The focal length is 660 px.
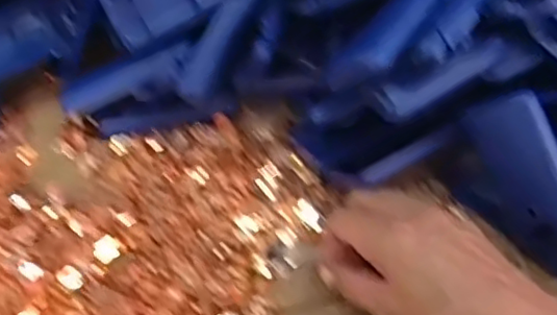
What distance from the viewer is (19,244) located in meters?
0.374

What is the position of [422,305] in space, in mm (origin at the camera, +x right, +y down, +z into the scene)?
(69, 72, 339)

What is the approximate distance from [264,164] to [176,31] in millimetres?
102

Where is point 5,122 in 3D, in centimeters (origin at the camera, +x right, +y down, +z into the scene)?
(-18.5, -2.4, 42.5)

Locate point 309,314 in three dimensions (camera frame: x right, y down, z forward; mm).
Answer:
(16, 91, 391)

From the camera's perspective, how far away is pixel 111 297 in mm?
368

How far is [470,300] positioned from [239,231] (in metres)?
0.139

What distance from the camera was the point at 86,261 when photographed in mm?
373

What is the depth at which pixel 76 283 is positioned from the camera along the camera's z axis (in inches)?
14.42

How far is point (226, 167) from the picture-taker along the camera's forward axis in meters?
0.423

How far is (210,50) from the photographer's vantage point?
1.280 ft

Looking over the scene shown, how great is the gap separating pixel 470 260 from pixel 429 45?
4.62 inches

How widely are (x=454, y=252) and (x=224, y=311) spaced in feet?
0.431

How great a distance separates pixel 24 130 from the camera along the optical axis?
424mm

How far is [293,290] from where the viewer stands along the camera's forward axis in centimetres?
39.7

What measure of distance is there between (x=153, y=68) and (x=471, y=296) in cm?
21.5

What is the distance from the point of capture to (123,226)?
1.275ft
